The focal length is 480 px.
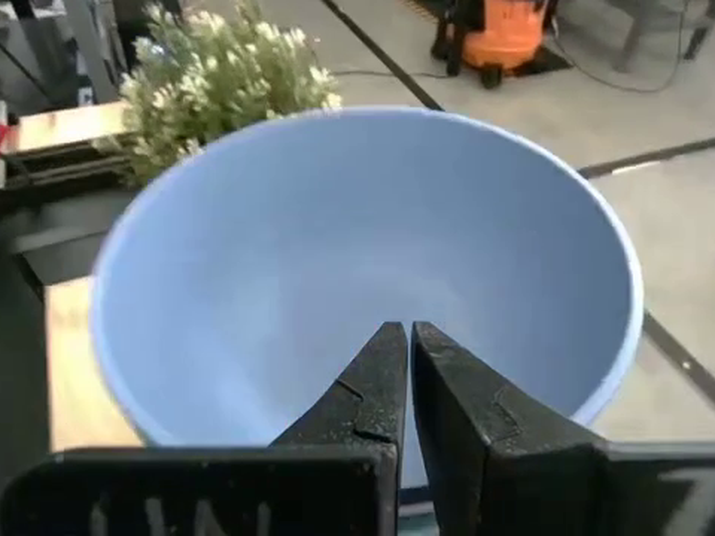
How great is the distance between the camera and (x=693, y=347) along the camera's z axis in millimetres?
1493

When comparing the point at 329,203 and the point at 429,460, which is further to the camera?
the point at 329,203

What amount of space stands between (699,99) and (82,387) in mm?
3268

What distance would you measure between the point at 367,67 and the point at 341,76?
179 mm

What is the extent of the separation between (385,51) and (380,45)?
81 mm

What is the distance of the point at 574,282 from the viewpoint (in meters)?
0.158

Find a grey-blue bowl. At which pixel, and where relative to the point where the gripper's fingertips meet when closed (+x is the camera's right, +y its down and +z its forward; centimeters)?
[361, 283], offset (-1.2, -1.3, 9.3)

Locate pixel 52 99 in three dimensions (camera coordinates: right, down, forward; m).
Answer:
(-1.283, -0.712, 2.074)

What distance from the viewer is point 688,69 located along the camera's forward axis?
112.02 inches

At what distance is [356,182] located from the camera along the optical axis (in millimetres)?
198

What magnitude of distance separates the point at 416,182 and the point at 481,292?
0.051 metres

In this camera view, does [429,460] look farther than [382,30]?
No

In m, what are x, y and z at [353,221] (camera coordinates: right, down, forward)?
(-0.001, -0.019, 0.203)

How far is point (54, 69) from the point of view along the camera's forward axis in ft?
7.308

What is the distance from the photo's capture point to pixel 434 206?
0.197m

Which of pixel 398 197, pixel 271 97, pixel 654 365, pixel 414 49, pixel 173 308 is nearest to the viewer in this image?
pixel 173 308

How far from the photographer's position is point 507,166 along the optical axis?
7.08 inches

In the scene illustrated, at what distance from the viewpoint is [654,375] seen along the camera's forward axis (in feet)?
4.685
